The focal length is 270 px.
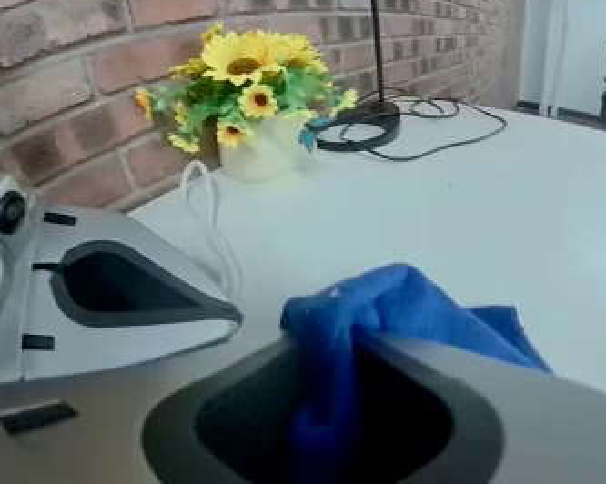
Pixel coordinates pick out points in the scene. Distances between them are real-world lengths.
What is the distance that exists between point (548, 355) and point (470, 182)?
19.2 centimetres

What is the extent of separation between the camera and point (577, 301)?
5.23 inches

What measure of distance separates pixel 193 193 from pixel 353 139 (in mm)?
233

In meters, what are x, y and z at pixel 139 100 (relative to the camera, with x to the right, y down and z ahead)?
(-0.178, -0.142, 0.247)

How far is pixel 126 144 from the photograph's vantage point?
0.285 m

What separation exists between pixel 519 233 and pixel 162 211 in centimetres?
35.9

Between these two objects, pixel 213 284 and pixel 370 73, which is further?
pixel 370 73

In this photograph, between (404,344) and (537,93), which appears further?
(537,93)

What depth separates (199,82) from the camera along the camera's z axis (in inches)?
10.40

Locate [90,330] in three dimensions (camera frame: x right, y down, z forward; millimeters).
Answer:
(-85, 38, 98)

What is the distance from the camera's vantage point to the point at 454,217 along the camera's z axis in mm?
220

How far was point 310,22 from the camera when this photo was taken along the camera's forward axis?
368 millimetres

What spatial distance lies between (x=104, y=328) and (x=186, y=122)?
25.3 centimetres

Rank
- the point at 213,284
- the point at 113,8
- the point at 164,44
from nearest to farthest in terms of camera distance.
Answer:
the point at 213,284
the point at 113,8
the point at 164,44

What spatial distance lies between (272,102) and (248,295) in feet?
0.546

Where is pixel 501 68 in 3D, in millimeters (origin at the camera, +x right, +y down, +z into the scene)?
(1428, -1209, 1418)

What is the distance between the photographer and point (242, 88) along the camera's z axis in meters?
0.236

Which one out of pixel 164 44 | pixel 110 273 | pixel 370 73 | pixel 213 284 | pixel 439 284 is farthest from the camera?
pixel 370 73

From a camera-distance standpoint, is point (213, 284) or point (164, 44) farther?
point (164, 44)

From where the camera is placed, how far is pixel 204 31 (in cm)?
27.8

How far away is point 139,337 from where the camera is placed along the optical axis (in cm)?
11.0

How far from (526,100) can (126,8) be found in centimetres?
373.2

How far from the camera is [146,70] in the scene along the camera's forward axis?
0.849 feet
